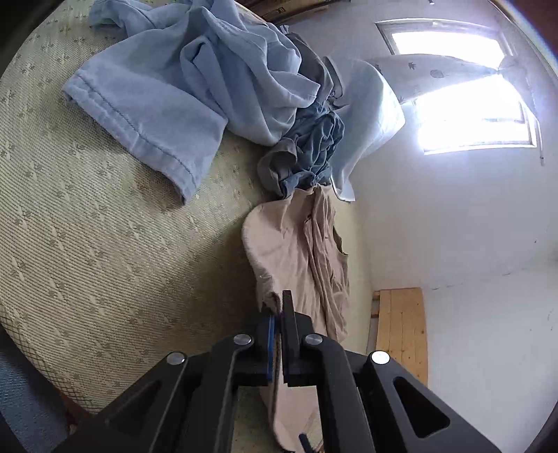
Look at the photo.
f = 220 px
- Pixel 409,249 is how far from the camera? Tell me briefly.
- Maybe 144.0 centimetres.
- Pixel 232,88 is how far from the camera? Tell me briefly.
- Maybe 23.1 centimetres.
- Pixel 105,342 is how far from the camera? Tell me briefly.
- Maybe 13.1 centimetres.
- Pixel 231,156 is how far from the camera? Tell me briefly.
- Maybe 31.5 centimetres.
